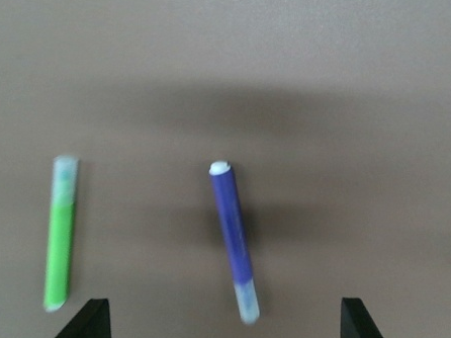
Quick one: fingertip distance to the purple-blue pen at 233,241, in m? Roughly 0.127m.
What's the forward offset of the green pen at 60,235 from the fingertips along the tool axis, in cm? Still 14.1cm.
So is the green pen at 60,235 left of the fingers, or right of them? Left, I think.
